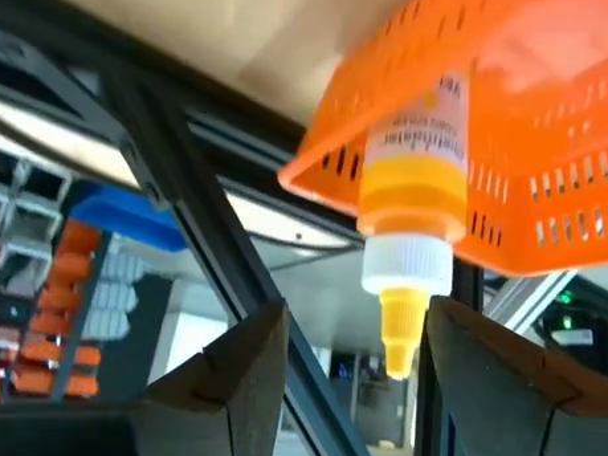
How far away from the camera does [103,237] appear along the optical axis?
85.86 inches

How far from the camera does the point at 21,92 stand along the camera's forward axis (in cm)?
20.4

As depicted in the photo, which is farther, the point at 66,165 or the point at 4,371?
the point at 4,371

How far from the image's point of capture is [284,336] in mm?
97

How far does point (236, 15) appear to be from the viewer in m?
0.167

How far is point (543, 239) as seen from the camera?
22.0 centimetres

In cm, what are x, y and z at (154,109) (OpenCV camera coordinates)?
(-6.6, -5.2, 19.0)

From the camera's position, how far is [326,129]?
0.502 ft

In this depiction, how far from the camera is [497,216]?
225 mm

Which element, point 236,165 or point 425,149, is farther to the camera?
point 236,165

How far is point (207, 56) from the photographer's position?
0.192 meters

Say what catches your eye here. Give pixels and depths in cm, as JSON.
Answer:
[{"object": "bright orange slotted crate", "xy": [578, 153], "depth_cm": 21.0}, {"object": "yellow bottle", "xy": [412, 192], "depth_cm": 13.5}]

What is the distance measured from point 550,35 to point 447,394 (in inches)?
5.51

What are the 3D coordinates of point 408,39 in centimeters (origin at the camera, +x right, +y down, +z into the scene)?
(3.3, -5.9, 13.4)

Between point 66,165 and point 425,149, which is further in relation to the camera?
point 66,165

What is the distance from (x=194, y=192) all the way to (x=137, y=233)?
6.507 ft

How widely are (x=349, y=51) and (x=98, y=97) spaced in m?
0.108

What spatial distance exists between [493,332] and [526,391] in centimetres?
1.9
